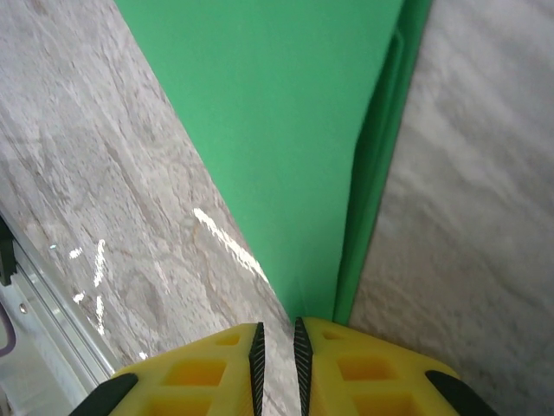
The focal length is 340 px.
- depth at the point at (315, 311) (m): 0.09
- range to the point at (398, 82) (m): 0.06
- the point at (277, 201) camera distance (m): 0.09
